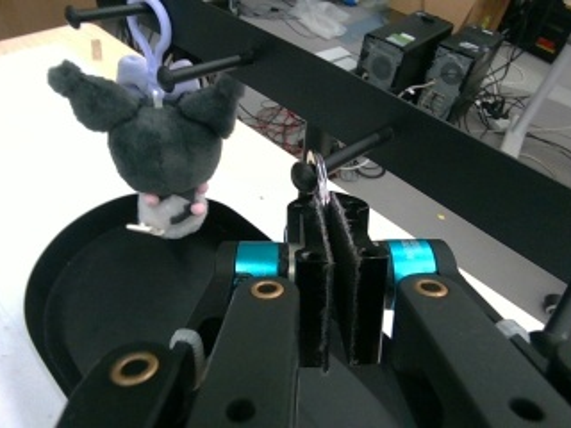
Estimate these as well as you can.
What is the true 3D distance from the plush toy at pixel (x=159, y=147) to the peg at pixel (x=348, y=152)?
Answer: 4.9 in
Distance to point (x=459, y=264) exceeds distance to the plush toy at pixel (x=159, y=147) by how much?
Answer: 38.6 in
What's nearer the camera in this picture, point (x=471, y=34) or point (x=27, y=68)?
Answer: Point (x=27, y=68)
